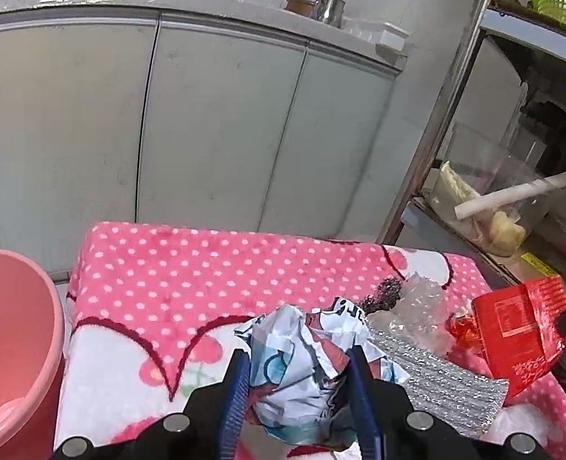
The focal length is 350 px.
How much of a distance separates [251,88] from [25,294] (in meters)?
0.720

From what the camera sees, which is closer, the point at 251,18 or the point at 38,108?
the point at 38,108

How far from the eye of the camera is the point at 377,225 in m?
1.205

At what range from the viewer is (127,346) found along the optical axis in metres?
0.229

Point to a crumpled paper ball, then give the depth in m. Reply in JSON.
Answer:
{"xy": [307, 372], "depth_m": 0.107}

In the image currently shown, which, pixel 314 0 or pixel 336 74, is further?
pixel 314 0

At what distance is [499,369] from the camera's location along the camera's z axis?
0.209 metres

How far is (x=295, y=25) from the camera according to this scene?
772 millimetres

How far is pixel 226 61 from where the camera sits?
75.4 cm

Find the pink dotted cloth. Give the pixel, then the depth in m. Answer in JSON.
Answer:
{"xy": [167, 272], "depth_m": 0.311}

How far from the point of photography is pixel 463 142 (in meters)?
0.520

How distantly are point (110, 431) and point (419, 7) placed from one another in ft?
4.194

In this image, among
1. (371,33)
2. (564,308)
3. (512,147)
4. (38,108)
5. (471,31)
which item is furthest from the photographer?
(371,33)

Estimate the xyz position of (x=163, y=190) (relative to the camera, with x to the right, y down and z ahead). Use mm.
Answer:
(-309, -108, 863)

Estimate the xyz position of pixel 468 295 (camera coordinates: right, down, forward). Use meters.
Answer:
(0.252, 0.083, 0.416)

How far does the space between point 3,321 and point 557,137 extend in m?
0.934

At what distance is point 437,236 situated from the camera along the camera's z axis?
1.814 feet

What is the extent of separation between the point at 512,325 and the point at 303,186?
0.933 metres

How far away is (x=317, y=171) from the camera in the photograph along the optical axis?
1111 millimetres
